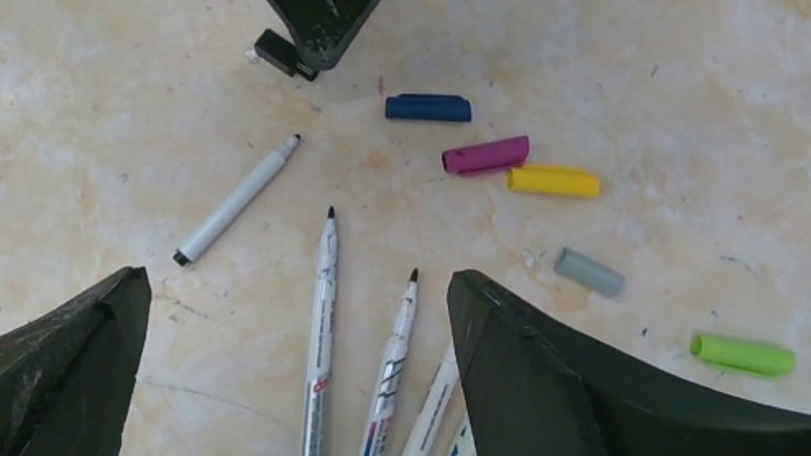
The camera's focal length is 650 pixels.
Input: side-to-side offset of the green cap at column 741, row 356 from fingertips
Use a full sentence.
Output: Laterally, the green cap at column 741, row 356 lies away from the gripper tips by 0.197m right.
Input: Along the approach axis, how far is the dark blue pen cap at column 412, row 105 ahead of the jaws? Use a full sentence.
Output: The approach depth from the fingertips to the dark blue pen cap at column 412, row 105 is about 0.155m.
Input: State the lateral offset of the dark blue pen cap at column 412, row 105 with respect to the gripper tips. Use a full sentence.
Output: I need to move sideways to line up with the dark blue pen cap at column 412, row 105, and the move is 0.051m right.
Input: The green cap at column 741, row 356 — how far ahead of the fingertips along the approach axis? Use a full sentence.
Output: Along the gripper's pointing direction, the green cap at column 741, row 356 lies ahead of the fingertips by 0.049m.
